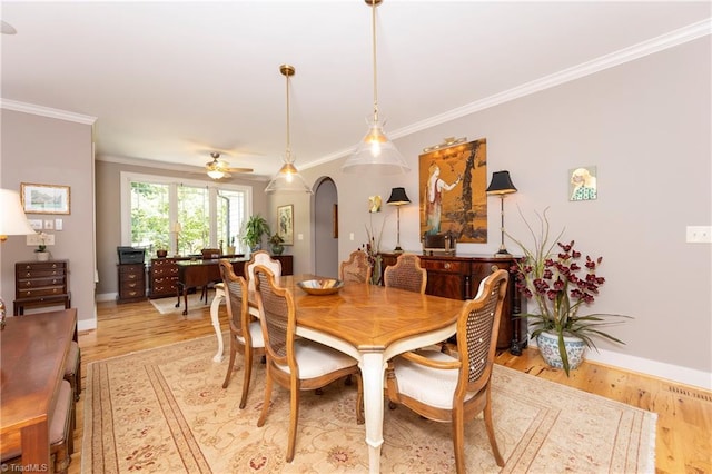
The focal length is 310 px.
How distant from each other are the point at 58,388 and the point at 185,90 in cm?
292

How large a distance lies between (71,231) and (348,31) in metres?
4.02

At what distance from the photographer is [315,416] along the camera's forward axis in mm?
1955

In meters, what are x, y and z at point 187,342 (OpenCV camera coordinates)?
(-1.84, 1.15, 3.33)

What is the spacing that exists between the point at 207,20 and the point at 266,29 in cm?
39

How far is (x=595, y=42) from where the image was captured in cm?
239

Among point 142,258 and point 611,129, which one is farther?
point 142,258

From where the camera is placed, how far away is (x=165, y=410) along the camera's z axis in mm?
2059

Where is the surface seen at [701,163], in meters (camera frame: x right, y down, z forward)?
(2.53, -0.54, 2.23)

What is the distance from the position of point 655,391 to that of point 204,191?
745 cm

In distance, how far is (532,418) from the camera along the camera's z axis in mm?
1911

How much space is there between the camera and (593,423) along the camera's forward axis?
1.86 m

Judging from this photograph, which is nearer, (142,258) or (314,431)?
(314,431)

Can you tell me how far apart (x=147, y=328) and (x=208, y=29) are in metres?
3.49

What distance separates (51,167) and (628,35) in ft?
19.1

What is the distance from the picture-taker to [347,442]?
171 cm

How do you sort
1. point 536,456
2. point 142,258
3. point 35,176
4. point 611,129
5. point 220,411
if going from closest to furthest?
point 536,456
point 220,411
point 611,129
point 35,176
point 142,258

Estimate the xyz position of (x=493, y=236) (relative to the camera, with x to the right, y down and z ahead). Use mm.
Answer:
(1507, -6, 3350)

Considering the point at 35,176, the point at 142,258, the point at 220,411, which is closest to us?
the point at 220,411

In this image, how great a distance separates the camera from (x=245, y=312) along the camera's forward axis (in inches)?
80.4

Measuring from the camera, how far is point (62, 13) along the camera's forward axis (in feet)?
6.70

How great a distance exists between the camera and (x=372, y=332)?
1439 millimetres

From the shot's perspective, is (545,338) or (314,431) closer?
(314,431)
